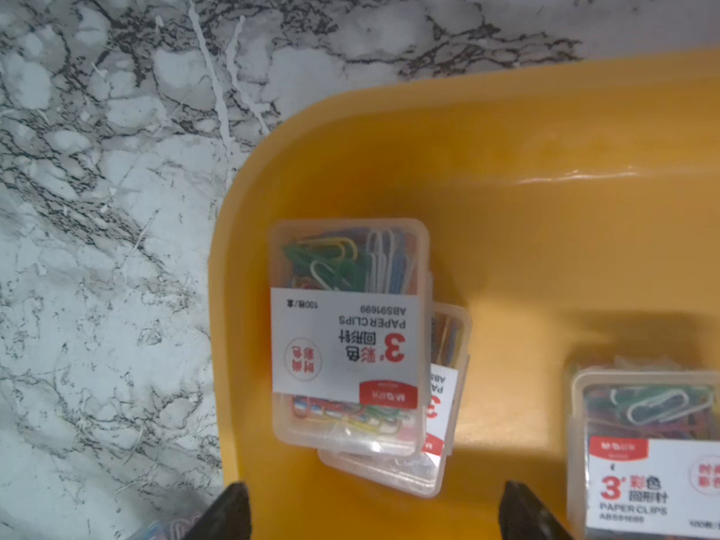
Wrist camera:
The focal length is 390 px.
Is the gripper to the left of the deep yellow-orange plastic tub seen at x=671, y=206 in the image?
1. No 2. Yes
2.
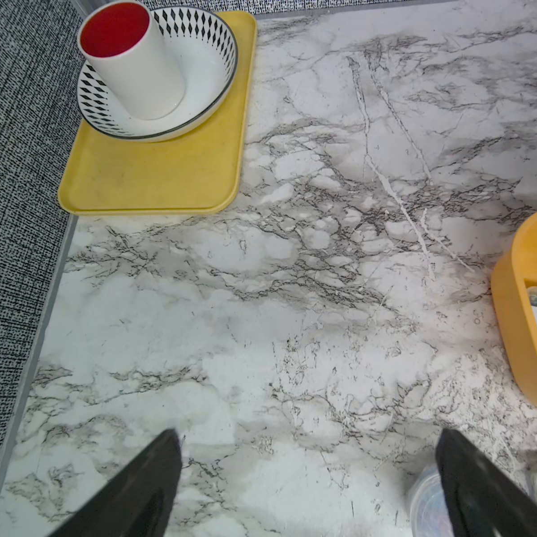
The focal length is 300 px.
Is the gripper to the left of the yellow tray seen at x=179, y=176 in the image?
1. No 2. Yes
1.
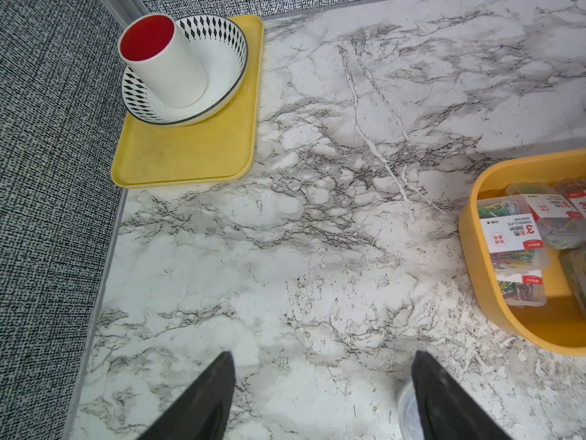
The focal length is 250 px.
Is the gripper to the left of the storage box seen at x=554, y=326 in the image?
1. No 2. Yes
2.
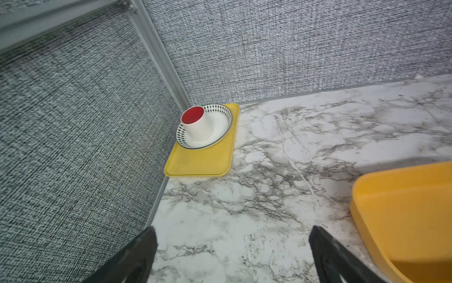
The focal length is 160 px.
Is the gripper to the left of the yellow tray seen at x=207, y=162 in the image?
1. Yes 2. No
2.
